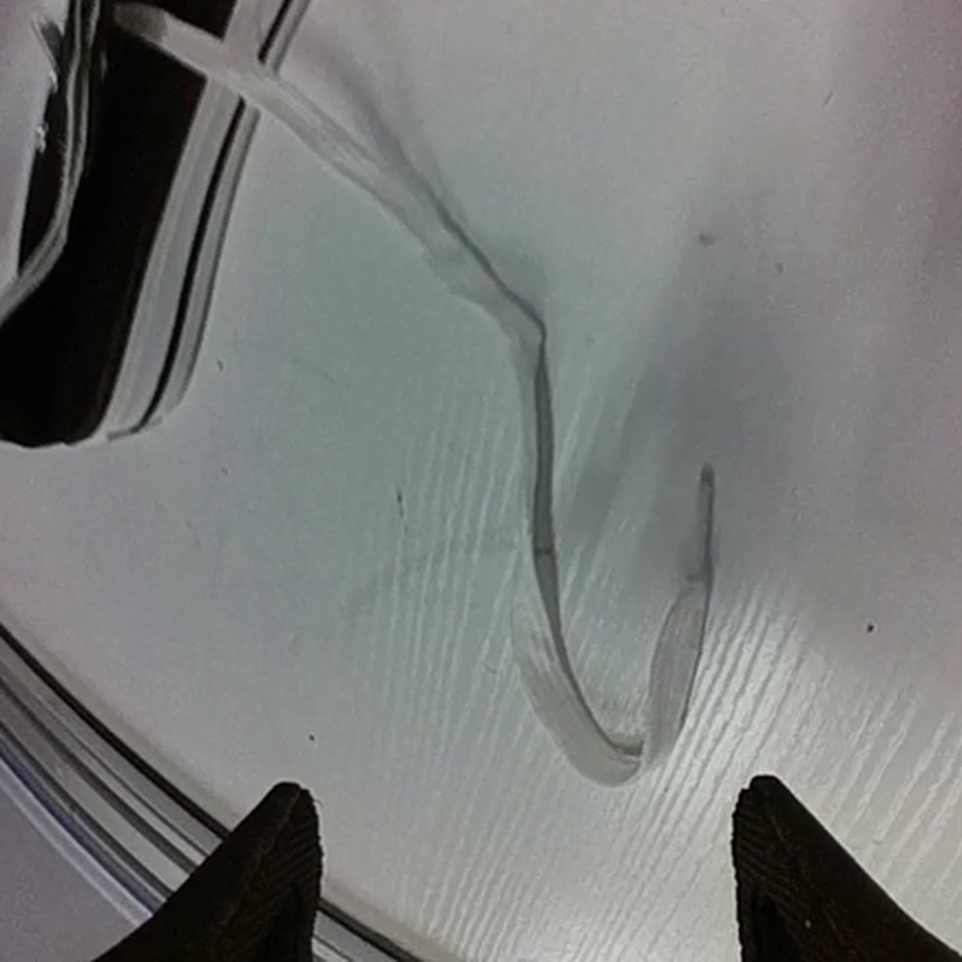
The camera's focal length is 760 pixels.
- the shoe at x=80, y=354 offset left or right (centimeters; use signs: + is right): -11.9
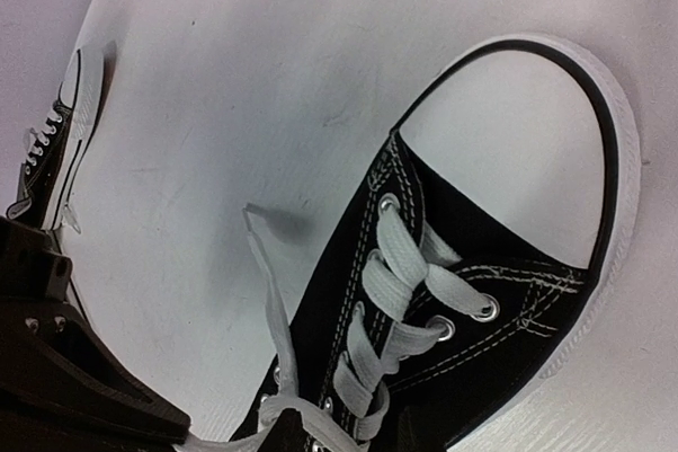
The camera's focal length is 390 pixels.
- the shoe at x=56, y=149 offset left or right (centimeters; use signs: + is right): -31.7
